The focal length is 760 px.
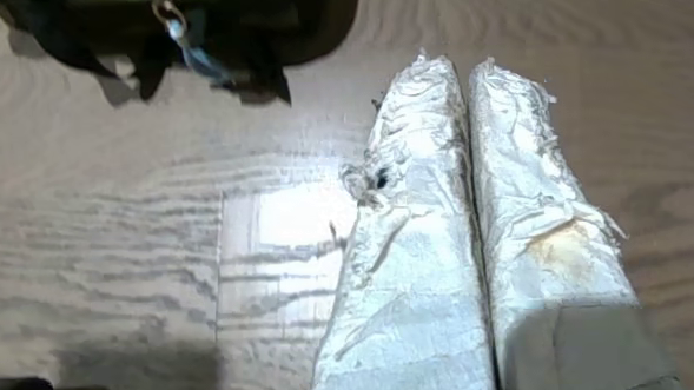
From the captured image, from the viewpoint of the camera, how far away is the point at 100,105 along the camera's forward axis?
0.72m

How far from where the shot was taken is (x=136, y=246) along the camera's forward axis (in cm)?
68.7

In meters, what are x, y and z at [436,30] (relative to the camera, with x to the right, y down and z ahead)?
(0.084, -0.153, 0.692)

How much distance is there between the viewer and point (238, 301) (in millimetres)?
666

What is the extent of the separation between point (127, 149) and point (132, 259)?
0.332ft

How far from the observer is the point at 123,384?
665 mm

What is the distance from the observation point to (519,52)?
67.8cm

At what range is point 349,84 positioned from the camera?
0.69 m

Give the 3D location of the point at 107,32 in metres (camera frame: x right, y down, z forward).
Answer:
(-0.199, -0.137, 0.642)

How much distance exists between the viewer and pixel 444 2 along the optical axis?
69.6 cm

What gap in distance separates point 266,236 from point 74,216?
17.6 cm

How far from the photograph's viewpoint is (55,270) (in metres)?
0.69

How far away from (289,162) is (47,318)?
0.25 meters

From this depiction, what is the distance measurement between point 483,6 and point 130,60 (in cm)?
33.2

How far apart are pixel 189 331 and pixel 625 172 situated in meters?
0.40

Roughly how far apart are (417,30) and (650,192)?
0.25 meters

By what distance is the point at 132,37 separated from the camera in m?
0.65

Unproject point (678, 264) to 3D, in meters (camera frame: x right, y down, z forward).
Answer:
(0.278, 0.058, 0.625)
